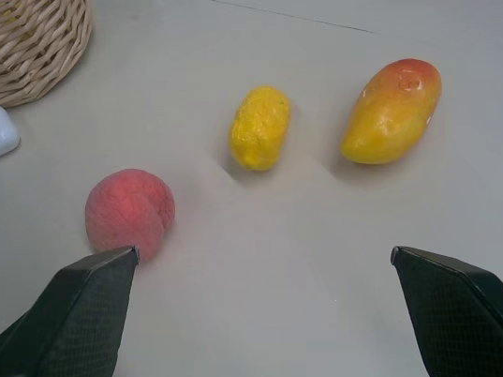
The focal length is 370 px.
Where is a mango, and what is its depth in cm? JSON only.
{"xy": [394, 107], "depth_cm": 26.8}
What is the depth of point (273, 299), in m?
0.257
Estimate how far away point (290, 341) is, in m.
0.242
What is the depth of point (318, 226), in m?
0.281
